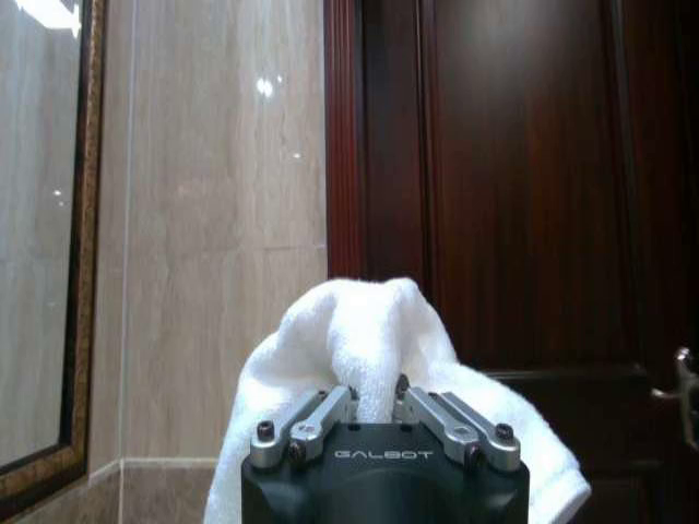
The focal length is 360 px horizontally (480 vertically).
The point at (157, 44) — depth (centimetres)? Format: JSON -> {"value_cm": 74.4}
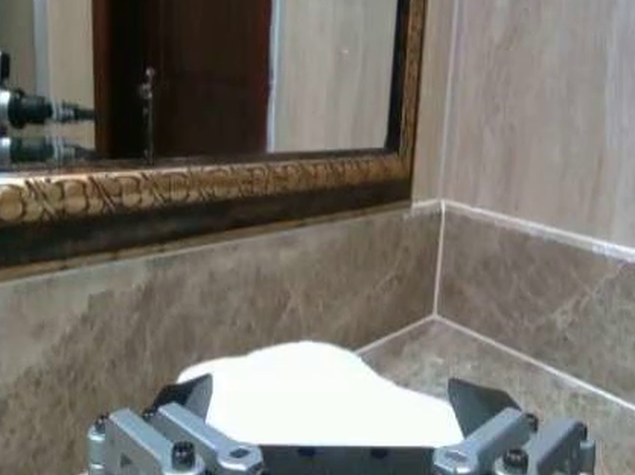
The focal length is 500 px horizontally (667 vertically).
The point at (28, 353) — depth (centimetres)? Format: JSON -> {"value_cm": 32.6}
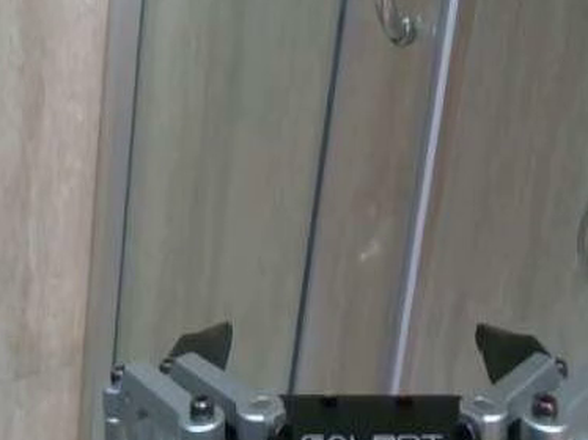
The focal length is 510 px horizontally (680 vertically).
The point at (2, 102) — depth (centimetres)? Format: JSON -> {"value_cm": 61.4}
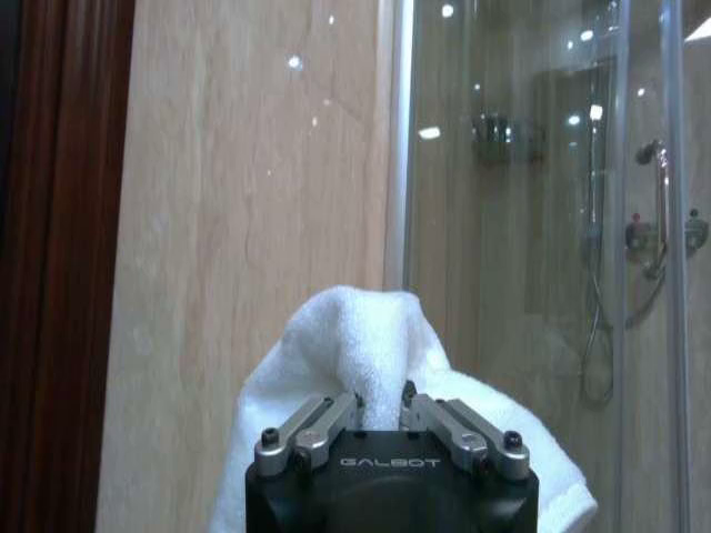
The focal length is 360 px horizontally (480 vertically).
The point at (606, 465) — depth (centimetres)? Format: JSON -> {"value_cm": 53.0}
